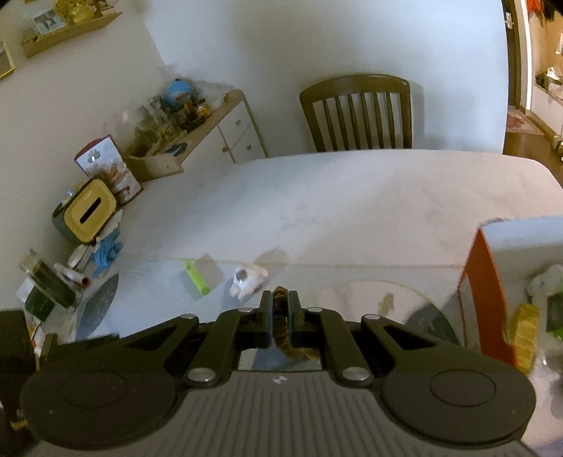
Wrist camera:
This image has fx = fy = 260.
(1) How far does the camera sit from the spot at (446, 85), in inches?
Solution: 32.9 inches
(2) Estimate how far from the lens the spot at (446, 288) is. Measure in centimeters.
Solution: 27.6 centimeters
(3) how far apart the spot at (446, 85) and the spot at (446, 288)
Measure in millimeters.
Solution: 1047 millimeters
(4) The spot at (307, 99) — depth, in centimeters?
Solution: 96.2 centimeters
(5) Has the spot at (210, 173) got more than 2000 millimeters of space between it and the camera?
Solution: nope
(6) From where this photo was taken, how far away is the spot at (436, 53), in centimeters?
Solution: 74.7 centimeters
